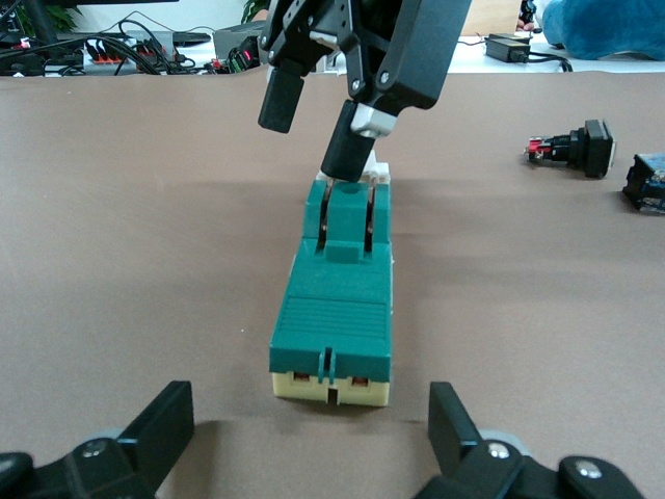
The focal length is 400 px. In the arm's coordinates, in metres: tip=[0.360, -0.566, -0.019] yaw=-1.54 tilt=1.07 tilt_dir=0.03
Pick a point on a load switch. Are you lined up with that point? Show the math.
Load switch: pixel (339, 301)
Going straight down, the gripper lands at: (310, 406)
Offset right in the image ≈ 0.013 m
Offset up in the image ≈ 0.021 m
Image right, in the arm's axes = (cos(yaw), sin(yaw)) = (cos(-1.54), sin(-1.54)) = (0.031, -1.000)
Image up, in the arm's axes = (-sin(yaw), cos(yaw)) = (1.000, 0.031)
Move = offset right · image right + offset up · image up = 0.013 · (0.031, -1.000) + 0.021 · (1.000, 0.031) = (0.021, -0.012) m
Goal = tip + move = (0.360, -0.566) + (0.021, -0.012) = (0.381, -0.578) m
Distance to move = √(0.021² + (-0.012)²) = 0.024 m
Lined up (within 0.02 m)? 0.024 ≥ 0.02, so no
